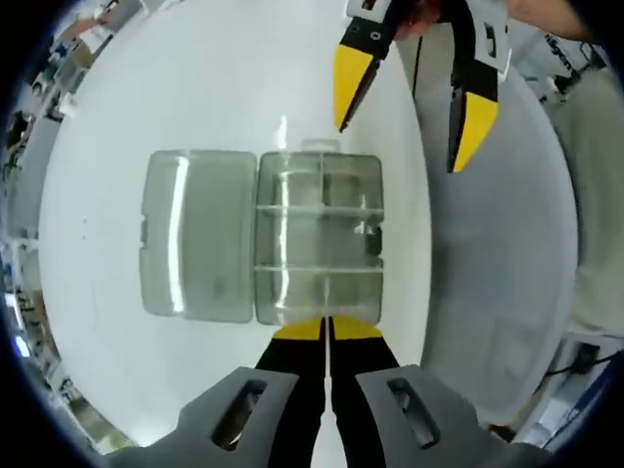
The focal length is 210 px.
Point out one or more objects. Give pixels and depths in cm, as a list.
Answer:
- open box [318, 236]: 23.1 cm

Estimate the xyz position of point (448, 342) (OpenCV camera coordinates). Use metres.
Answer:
(0.178, 0.146, 0.210)

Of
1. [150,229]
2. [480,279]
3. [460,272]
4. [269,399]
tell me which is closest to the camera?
[269,399]

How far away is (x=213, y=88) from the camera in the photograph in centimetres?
24.0

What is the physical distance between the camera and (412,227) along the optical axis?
23.2 cm

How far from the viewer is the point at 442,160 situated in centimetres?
23.2

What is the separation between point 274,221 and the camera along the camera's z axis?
0.230 m

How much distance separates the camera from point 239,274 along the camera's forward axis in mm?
193

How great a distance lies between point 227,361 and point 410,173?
13.24 inches

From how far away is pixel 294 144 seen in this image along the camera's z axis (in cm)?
23.6

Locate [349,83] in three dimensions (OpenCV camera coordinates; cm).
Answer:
(1.9, -7.8, 8.8)

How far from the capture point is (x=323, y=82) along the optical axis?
24.0cm

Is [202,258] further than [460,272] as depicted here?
No

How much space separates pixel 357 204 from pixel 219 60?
338 mm

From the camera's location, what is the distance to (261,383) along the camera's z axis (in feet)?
0.181

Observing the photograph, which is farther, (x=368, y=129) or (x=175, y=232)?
(x=368, y=129)

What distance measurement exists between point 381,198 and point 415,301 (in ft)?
0.450

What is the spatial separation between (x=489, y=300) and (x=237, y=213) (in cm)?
29.9
